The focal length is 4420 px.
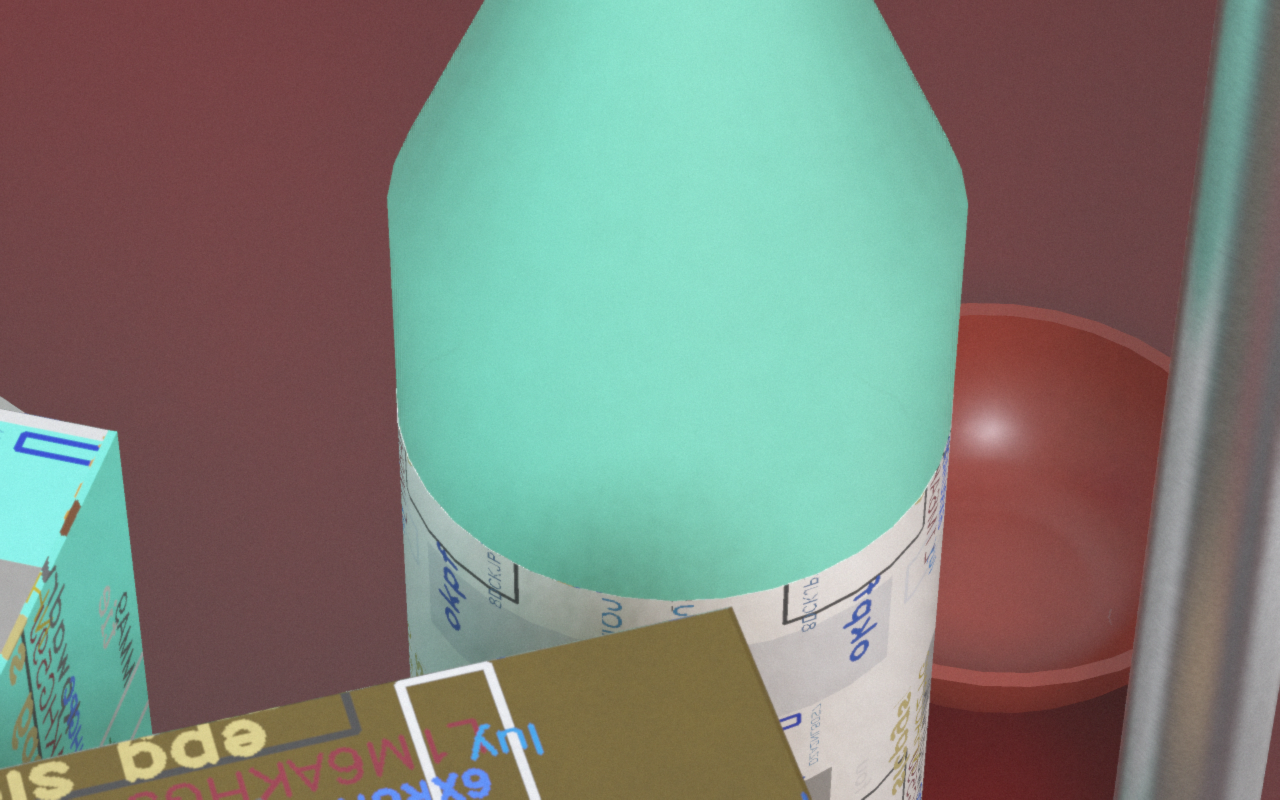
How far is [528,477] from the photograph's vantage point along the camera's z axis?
56.9cm

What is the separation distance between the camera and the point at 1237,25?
533mm

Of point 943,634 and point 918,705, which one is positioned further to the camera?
point 943,634

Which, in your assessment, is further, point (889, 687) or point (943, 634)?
point (943, 634)

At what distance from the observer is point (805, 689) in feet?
1.96

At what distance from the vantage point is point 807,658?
1.946ft

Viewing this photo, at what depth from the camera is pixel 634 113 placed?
53.8cm

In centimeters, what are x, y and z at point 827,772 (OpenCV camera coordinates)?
(2.6, 5.2, 61.4)

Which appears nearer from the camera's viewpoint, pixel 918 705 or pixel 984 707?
pixel 918 705

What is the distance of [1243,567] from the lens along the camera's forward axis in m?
0.60

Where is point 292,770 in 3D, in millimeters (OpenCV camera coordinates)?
(-36, 39, 464)

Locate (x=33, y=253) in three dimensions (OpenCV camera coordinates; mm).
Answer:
(-115, -28, 839)

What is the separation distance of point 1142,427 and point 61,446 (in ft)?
0.97

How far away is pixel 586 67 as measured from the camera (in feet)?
1.77

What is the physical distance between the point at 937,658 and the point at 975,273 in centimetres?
10.0

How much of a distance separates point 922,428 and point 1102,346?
0.21 meters

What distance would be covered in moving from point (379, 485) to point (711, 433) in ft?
0.81

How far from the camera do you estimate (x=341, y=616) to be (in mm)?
775

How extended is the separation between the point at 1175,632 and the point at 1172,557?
0.55 inches

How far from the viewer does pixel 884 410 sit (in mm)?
568

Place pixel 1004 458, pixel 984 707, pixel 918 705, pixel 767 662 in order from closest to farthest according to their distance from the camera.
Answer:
pixel 767 662 → pixel 918 705 → pixel 984 707 → pixel 1004 458

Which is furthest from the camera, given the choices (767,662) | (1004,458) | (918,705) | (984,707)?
(1004,458)

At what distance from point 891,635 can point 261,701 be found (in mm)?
187
